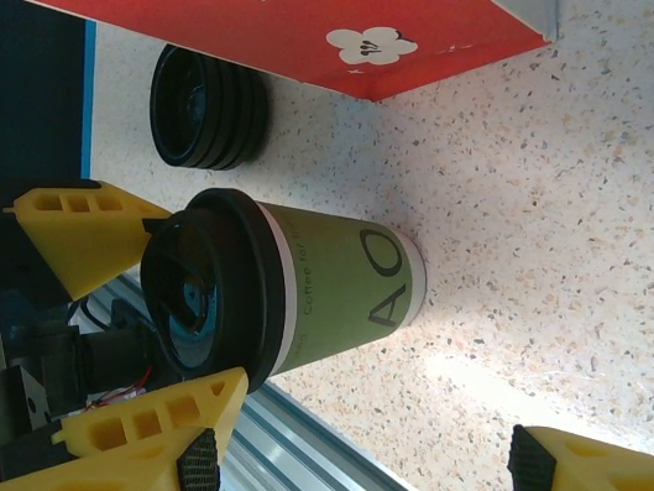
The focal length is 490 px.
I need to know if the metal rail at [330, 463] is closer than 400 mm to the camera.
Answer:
yes
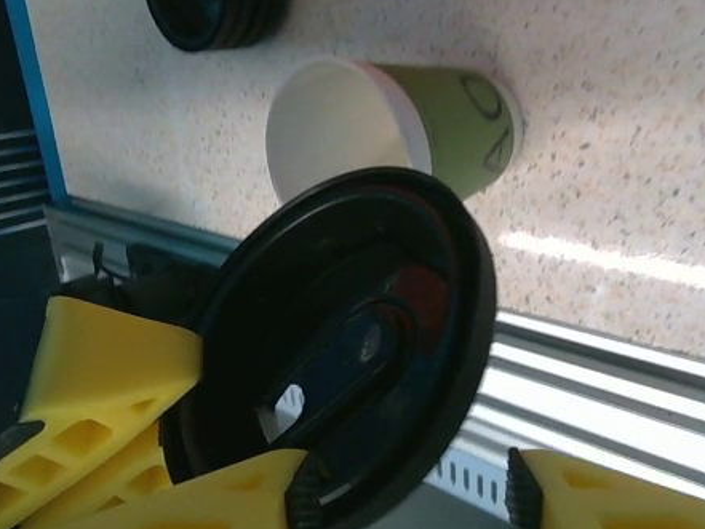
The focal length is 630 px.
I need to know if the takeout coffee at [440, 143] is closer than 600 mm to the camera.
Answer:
yes
